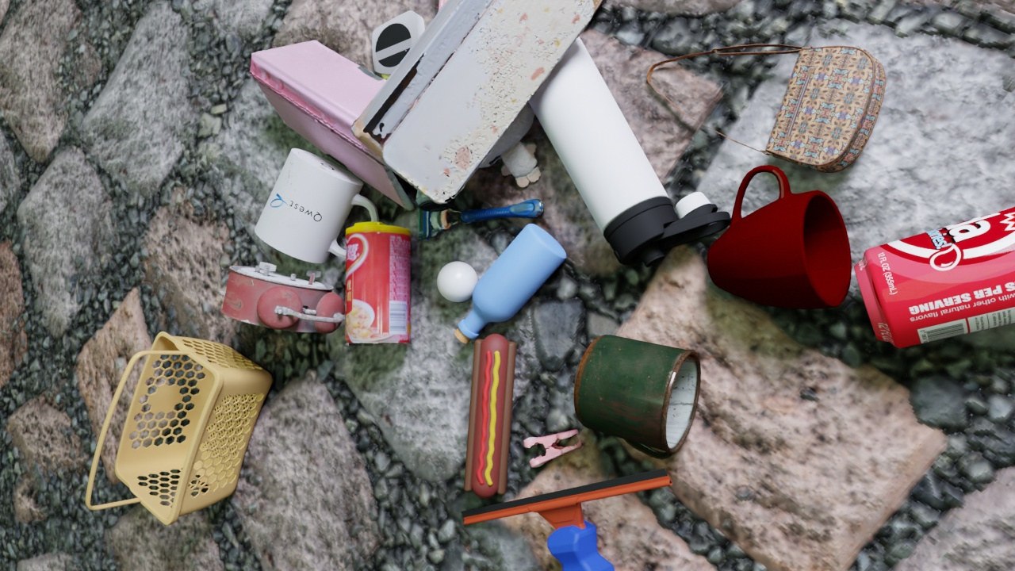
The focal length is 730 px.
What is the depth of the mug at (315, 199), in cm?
79.2
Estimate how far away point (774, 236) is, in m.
0.518
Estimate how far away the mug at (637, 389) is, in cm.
60.8
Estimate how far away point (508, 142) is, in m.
0.682
